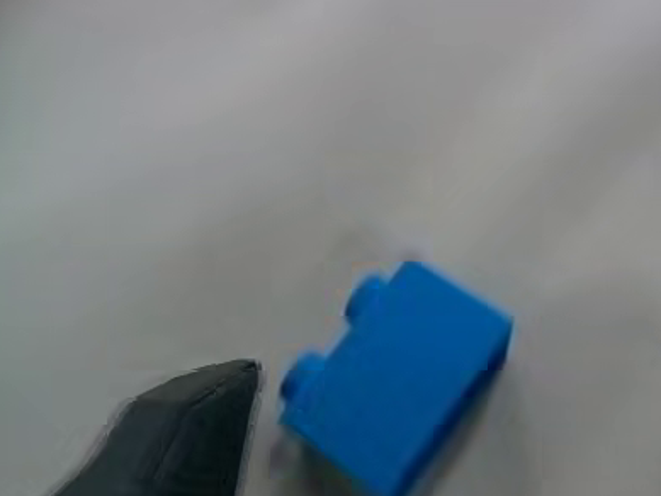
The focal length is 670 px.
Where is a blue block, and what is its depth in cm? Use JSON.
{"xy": [378, 403], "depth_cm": 9.2}
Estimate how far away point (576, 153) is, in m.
0.123
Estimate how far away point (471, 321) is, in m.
0.096
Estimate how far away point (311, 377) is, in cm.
9.6
